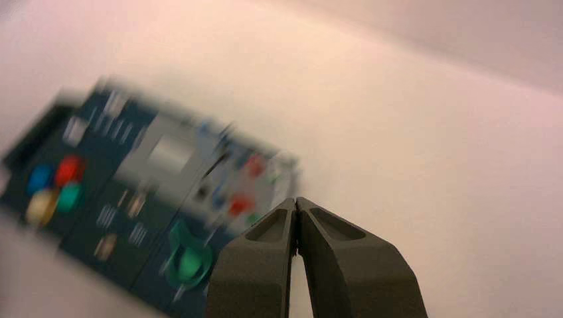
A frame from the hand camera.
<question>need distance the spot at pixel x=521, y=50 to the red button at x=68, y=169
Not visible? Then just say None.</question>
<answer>~0.680 m</answer>
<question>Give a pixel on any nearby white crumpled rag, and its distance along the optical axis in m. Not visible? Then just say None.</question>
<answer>None</answer>
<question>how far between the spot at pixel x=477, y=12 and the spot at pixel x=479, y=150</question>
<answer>~0.215 m</answer>
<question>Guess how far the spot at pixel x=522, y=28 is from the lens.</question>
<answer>~0.428 m</answer>
